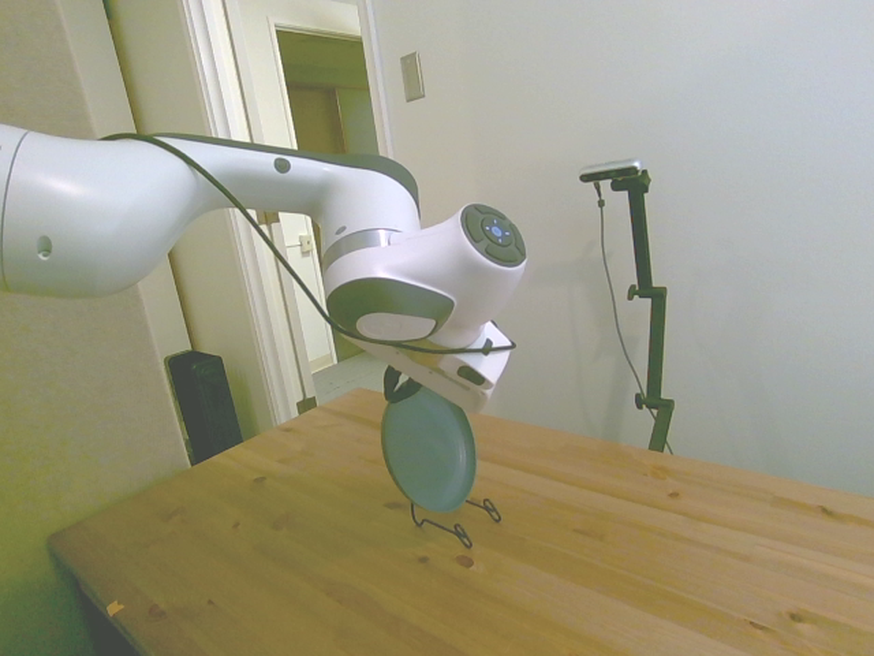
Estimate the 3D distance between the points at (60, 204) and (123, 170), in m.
0.049
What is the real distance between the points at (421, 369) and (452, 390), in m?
0.044
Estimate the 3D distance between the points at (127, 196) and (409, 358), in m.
0.341
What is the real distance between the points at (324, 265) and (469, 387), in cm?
23.2
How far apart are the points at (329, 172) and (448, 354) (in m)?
0.211
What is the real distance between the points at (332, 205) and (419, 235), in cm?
9.4
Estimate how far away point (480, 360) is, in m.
0.571
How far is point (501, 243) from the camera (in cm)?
45.7
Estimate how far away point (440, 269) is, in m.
0.451
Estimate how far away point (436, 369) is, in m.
0.623
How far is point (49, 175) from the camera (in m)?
0.335
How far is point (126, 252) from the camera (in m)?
0.365
